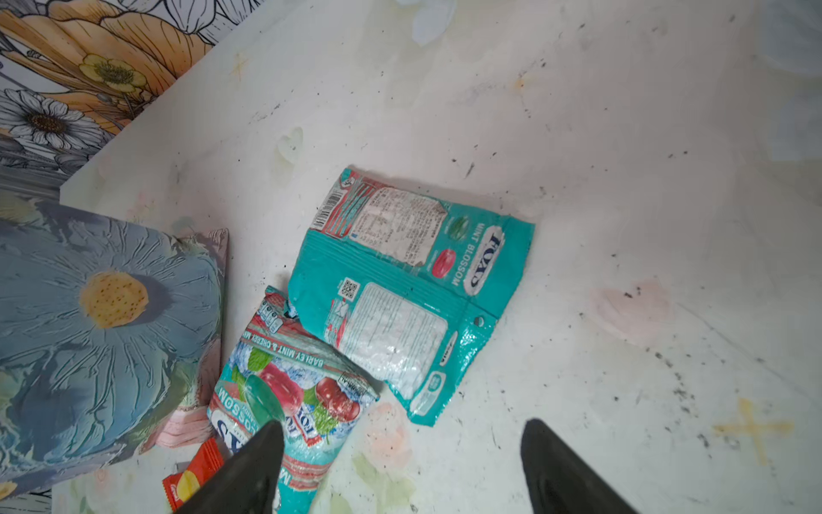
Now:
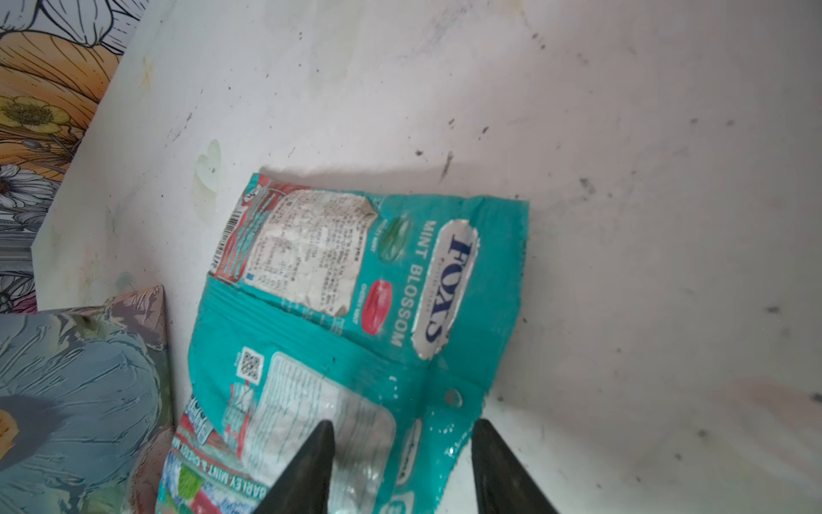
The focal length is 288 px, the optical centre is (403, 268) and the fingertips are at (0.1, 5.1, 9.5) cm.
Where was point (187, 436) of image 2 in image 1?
[258, 329]
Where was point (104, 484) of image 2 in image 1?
[186, 359]
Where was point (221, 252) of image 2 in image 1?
[325, 217]
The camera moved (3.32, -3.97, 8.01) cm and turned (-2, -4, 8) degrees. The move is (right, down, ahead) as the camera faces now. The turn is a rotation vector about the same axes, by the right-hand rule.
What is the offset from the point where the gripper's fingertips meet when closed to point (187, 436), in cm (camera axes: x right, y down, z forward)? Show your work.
Match in image 1: (258, 329)
Lens distortion: small
Corrected for the turn = (258, 329) rotated by (2, 4, -8) degrees = (292, 334)
Disparity in x = 292 − 187 = 105 px
Pixels from centre = 292 − 403 = -111 px
Depth = (focal length × move right − pixels from centre × move ahead) ÷ disparity = (288 × 3.32 − (-111) × 8.01) ÷ 105 = (956.16 − (-889.11)) ÷ 105 = 1845.27 ÷ 105 = 17.6 cm
Right of the camera ≈ -13.3 cm
Down from the camera ≈ 9.6 cm
Offset = (right, down, depth) − fingertips = (-13.3, 9.6, 17.6) − (0.1, 5.1, 9.5) = (-13.4, 4.5, 8.1) cm
Between the fingers? no
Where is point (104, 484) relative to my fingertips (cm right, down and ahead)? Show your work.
Match in image 1: (186, 359)
Lens distortion: small
Corrected for the turn = (186, 359) rotated by (2, 4, -8) degrees = (231, 370)
Disparity in x = 231 − 104 = 127 px
Pixels from centre = 231 − 403 = -172 px
Depth = (focal length × move right − pixels from centre × move ahead) ÷ disparity = (288 × 3.32 − (-172) × 8.01) ÷ 127 = (956.16 − (-1377.72)) ÷ 127 = 2333.88 ÷ 127 = 18.4 cm
Right of the camera ≈ -19.2 cm
Down from the camera ≈ 12.9 cm
Offset = (right, down, depth) − fingertips = (-19.2, 12.9, 18.4) − (0.1, 5.1, 9.5) = (-19.3, 7.8, 8.9) cm
Between the fingers? no
